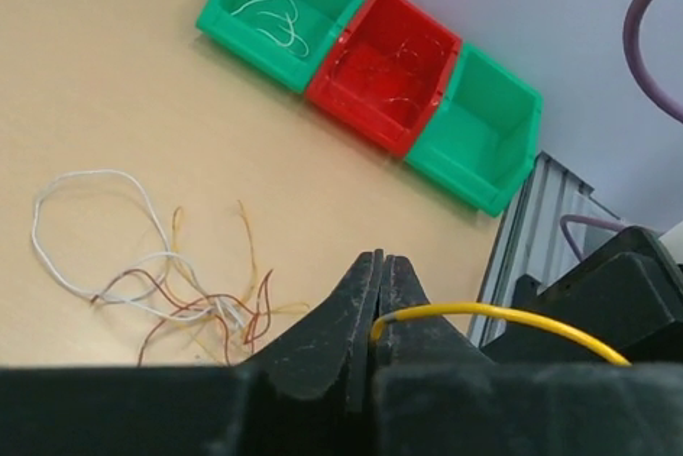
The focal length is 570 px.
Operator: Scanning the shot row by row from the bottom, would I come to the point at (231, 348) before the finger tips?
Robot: Yes.
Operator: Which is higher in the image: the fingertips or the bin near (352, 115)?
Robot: The bin near (352, 115).
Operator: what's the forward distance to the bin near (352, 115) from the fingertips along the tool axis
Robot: 34.7 cm.
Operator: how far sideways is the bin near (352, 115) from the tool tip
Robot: Left by 4.8 cm.
